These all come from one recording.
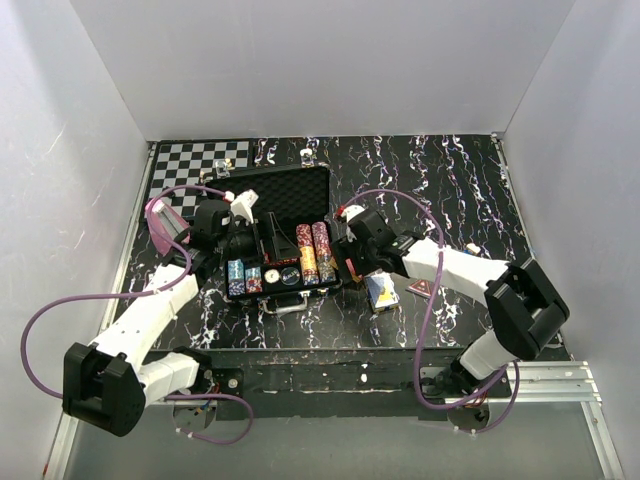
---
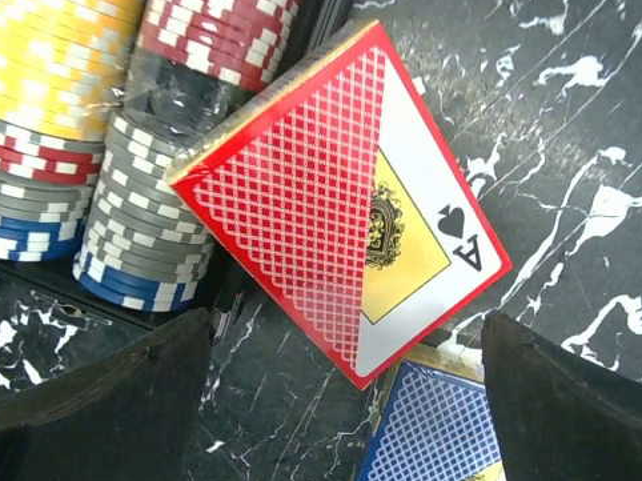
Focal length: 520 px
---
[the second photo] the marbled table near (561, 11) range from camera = 167 millimetres.
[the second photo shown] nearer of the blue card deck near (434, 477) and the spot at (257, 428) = The blue card deck near (434, 477).
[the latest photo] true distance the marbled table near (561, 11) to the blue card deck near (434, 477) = 168 millimetres.
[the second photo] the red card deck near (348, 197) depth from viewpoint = 142 millimetres.
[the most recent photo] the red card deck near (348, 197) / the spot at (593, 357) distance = 121 millimetres.
